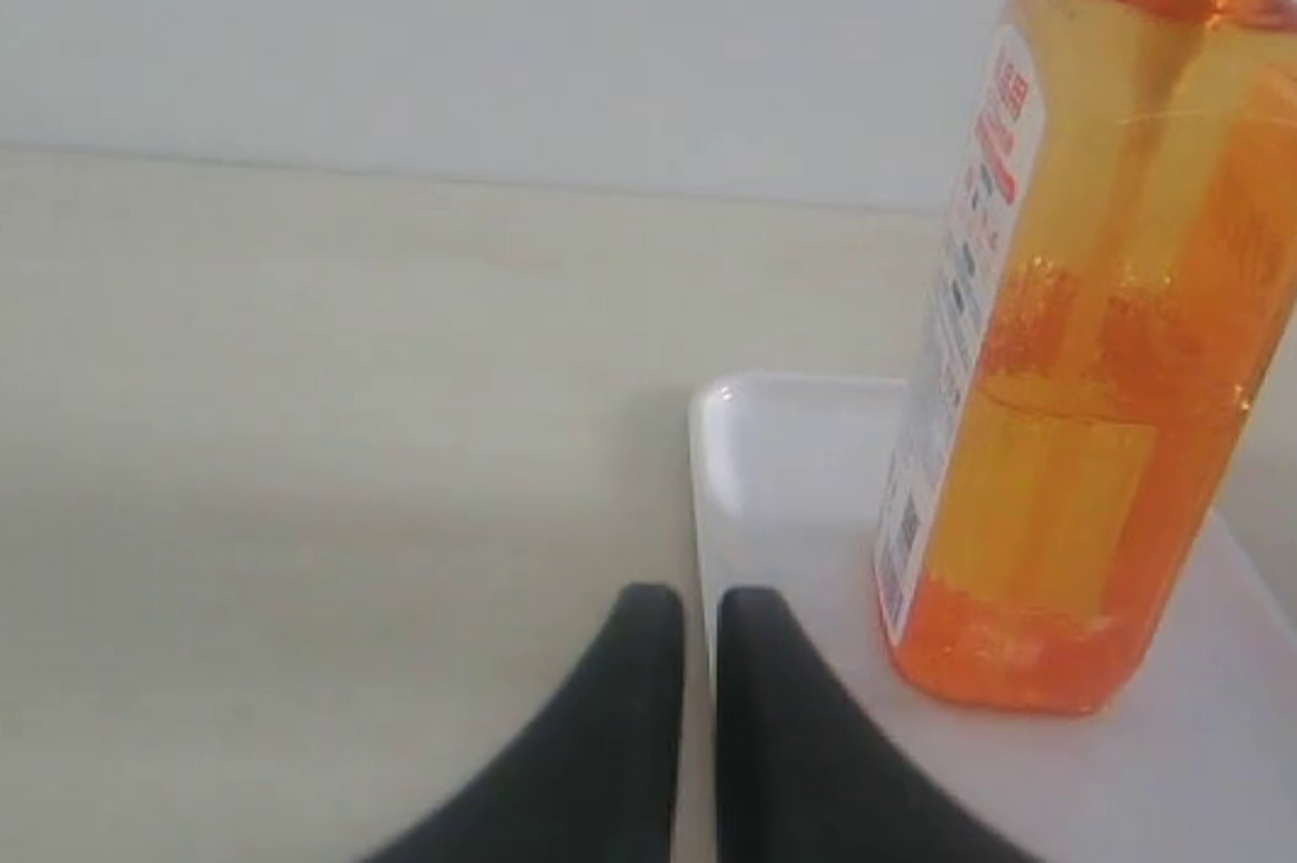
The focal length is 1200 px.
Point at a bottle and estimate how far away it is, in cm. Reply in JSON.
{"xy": [1112, 325], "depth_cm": 29.5}
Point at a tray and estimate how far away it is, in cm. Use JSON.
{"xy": [1271, 800], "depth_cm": 35.3}
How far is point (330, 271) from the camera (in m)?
0.583
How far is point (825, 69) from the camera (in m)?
0.659
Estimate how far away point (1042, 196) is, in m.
0.283
